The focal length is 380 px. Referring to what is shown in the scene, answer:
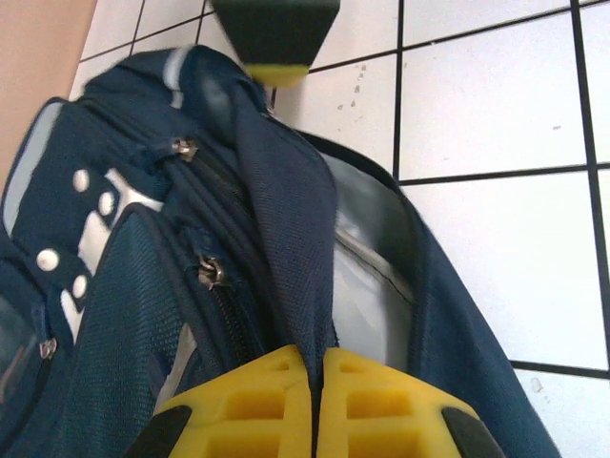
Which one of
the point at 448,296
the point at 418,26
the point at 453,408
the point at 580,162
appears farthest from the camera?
the point at 418,26

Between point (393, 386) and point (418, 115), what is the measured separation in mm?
206

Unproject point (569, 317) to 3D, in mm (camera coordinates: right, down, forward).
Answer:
(126, 41, 177)

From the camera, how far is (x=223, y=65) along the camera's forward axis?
0.210 metres

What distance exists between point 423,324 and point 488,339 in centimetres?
2.4

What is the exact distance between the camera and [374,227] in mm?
199

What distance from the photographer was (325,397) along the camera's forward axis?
0.068 meters

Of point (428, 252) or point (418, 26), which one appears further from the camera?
point (418, 26)

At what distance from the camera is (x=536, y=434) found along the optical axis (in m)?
0.127

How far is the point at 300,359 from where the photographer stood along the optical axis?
8.3cm

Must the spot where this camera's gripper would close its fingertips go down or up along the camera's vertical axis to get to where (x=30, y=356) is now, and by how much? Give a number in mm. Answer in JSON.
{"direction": "down", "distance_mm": 50}

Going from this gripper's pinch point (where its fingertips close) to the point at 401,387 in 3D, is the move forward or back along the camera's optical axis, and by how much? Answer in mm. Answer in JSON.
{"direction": "back", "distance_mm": 23}

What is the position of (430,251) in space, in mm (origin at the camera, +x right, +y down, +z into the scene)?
(52, 8, 155)

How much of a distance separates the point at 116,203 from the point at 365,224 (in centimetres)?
14.4

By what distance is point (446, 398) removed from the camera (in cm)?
6.7

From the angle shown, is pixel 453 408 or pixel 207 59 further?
pixel 207 59

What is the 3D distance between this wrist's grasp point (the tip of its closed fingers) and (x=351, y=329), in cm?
10.7

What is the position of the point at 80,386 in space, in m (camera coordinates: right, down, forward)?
(-0.107, 0.074, 0.179)

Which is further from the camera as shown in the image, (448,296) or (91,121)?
(91,121)

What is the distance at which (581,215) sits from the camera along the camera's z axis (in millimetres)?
186

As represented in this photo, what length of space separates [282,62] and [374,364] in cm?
16.1

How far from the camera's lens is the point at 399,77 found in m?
0.254

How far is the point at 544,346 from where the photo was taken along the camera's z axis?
0.178 metres

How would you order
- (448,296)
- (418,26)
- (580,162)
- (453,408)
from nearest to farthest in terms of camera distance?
1. (453,408)
2. (448,296)
3. (580,162)
4. (418,26)

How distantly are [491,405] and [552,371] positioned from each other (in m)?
0.065

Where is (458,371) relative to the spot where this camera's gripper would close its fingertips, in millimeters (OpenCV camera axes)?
(57, 18, 46)

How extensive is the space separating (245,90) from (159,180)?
0.067 meters
